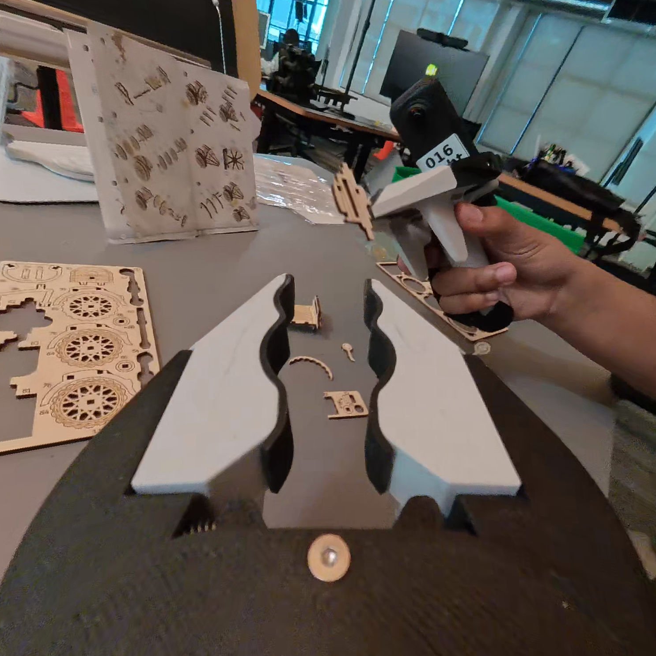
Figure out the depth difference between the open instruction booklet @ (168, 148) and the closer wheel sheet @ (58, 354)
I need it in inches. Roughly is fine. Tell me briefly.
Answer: Close to 5 inches.
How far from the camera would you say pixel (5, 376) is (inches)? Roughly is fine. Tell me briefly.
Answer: Roughly 8 inches.
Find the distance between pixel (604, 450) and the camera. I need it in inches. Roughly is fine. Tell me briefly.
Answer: Its depth is about 12 inches.
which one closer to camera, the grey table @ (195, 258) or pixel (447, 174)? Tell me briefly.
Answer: Closer: pixel (447, 174)
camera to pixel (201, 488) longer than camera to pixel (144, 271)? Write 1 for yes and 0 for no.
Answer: 0
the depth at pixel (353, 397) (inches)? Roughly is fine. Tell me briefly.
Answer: I'd say 10 inches.
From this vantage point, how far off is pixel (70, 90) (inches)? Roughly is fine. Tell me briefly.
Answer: The depth is 103 inches.
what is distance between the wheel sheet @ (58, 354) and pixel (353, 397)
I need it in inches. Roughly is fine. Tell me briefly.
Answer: It comes to 7 inches.
